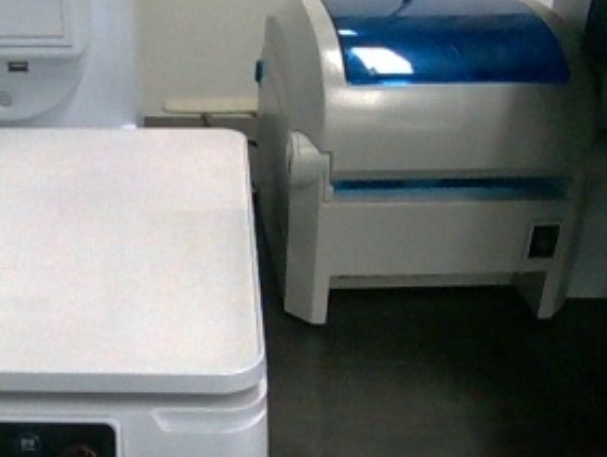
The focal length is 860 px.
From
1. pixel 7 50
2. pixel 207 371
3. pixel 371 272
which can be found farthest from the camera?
pixel 7 50

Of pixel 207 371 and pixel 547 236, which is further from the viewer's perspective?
pixel 547 236

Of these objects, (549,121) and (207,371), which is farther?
(549,121)

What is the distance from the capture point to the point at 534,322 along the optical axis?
548 mm

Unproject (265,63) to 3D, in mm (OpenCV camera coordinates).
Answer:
(-29, -118, 634)

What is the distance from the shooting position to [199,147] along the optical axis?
557 mm

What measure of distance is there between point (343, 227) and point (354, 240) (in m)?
0.011

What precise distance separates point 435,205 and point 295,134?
0.090m

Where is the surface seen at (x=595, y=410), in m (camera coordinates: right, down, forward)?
(0.153, 0.097, 0.475)

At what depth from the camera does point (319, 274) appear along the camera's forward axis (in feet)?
1.705

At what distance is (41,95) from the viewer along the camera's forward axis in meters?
0.634

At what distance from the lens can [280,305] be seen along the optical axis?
54.4 cm

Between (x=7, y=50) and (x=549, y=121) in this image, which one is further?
(x=7, y=50)

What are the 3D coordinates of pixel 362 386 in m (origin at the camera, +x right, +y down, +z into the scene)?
(0.032, 0.088, 0.480)

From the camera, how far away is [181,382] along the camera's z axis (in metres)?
0.340

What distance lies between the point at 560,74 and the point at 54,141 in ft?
1.012

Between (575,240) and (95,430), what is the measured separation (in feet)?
1.054

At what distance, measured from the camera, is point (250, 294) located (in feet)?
1.314

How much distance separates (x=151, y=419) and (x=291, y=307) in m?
0.200

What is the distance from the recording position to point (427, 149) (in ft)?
1.631

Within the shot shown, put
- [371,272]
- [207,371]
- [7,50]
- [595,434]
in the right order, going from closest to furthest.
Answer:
[207,371] < [595,434] < [371,272] < [7,50]

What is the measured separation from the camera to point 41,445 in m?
0.336

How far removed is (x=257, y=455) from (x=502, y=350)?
204 millimetres
